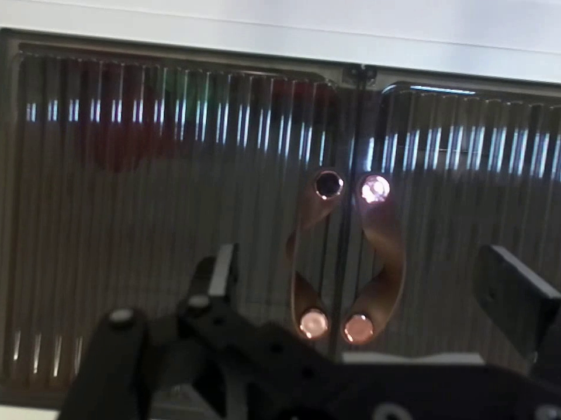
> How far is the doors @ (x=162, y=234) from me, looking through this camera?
About 24.7 centimetres.
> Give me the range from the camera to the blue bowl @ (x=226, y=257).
This image doesn't seem to have a blue bowl in it.
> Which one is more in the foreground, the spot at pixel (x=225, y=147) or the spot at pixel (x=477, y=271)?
The spot at pixel (x=477, y=271) is closer.
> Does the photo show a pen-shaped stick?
No.
